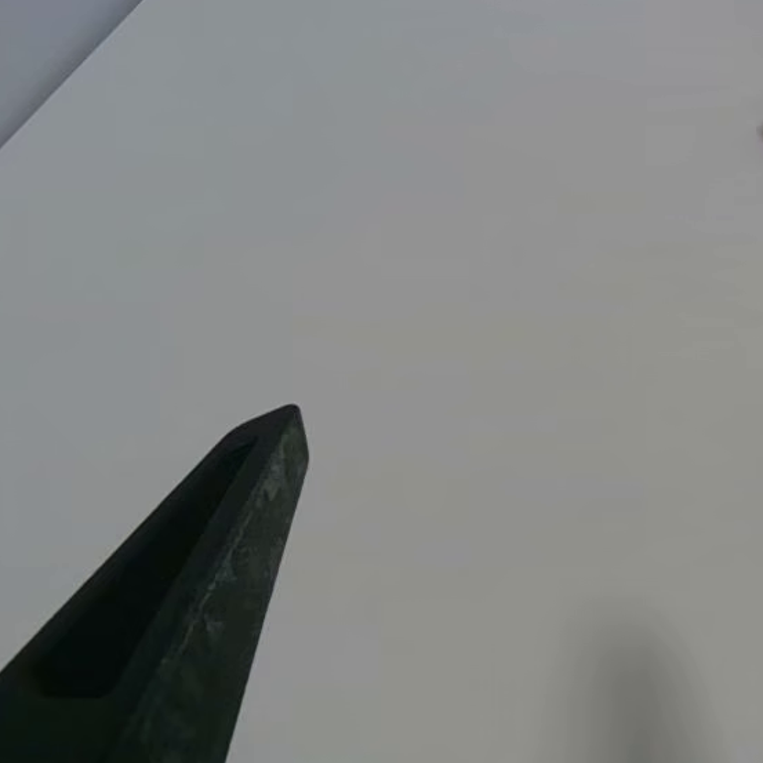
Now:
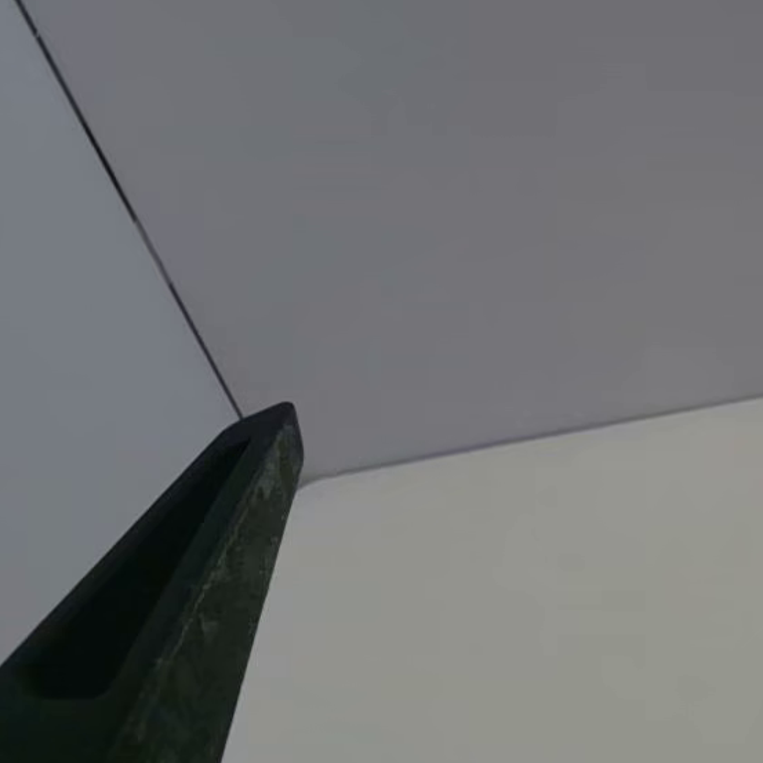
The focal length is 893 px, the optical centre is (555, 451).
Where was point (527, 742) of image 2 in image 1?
[423, 141]
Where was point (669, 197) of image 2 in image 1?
out of view
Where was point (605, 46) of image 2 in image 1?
out of view
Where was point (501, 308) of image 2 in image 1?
out of view
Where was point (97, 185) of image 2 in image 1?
out of view
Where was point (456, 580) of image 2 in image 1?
[370, 27]
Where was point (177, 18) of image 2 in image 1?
out of view
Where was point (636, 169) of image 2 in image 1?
out of view
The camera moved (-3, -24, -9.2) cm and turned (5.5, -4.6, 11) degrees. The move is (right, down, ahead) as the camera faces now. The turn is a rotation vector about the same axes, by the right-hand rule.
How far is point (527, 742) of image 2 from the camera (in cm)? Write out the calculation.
Same point in image 1: (423, 141)
Lens distortion: small
Corrected for the turn = (423, 141) rotated by (-5.5, 4.6, -11) degrees = (451, 259)
Disparity in y = 259 - 742 = -483 px
Pixels from centre = 259 - 451 = -192 px
Depth = (focal length · move down - pixels from centre · move ahead) / disparity = (893 · (-24) - (-192) · (-9.2)) / (-483) = (-21432 - 1766.4) / (-483) = -23198.4 / (-483) = 48.0 cm
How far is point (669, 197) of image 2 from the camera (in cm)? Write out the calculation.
Same point in image 1: out of view, so can't triangulate
Depth by eye ≈ 55.0 cm
